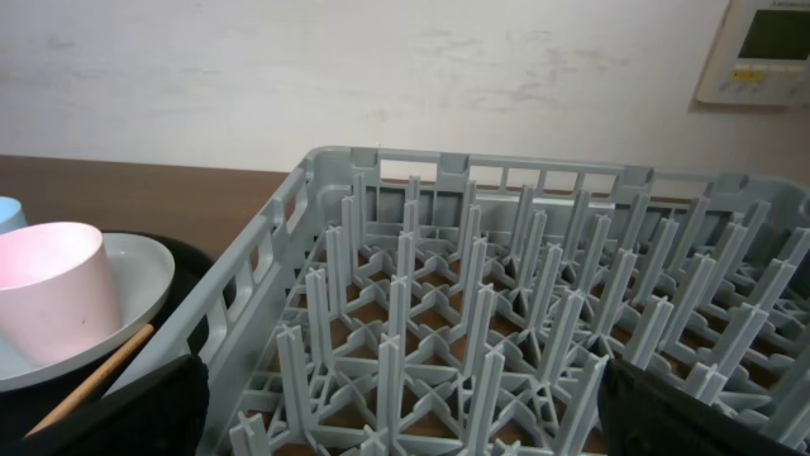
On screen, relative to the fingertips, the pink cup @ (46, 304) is higher.
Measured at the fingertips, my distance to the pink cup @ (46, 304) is 290 millimetres.
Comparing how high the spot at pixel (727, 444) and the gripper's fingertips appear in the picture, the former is lower.
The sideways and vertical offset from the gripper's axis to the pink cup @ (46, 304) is 234 millimetres to the left and 86 millimetres down.
